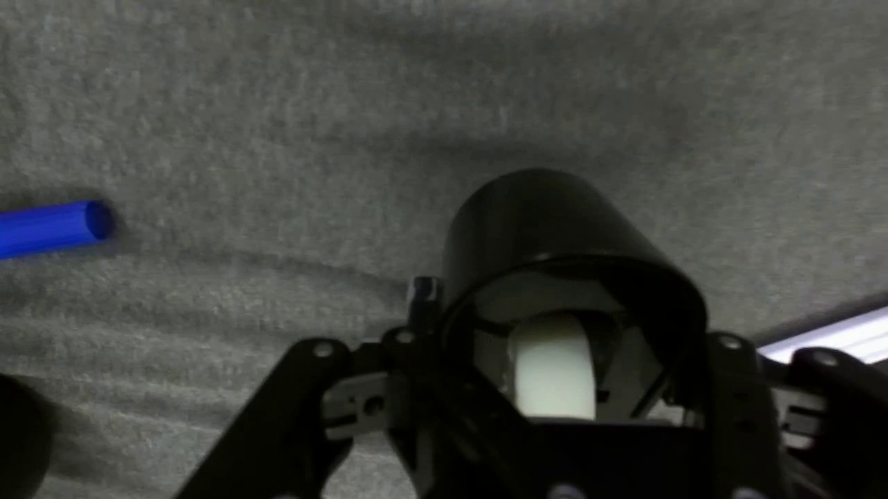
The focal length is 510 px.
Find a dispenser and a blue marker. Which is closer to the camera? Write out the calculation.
Dispenser: pixel (541, 215), depth ≈ 14.5 cm
Blue marker: pixel (48, 229), depth ≈ 18.8 cm
Comparison: 14.5 < 18.8
Closer: dispenser
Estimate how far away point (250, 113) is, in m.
0.188
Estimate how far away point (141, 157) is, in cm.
19.2
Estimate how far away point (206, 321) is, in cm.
22.7
